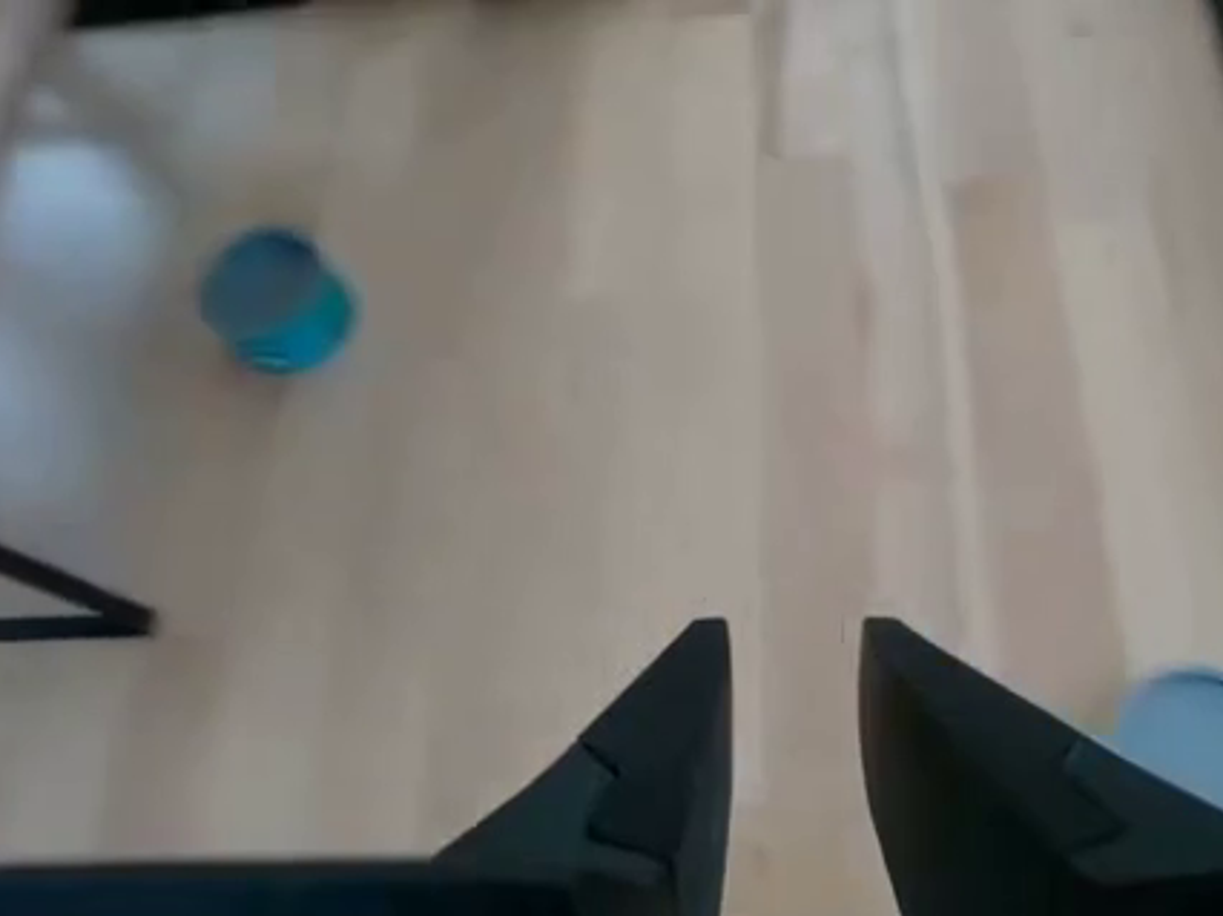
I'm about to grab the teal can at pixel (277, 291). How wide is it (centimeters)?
~7.6 cm.
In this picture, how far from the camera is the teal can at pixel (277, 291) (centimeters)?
~44.9 cm.
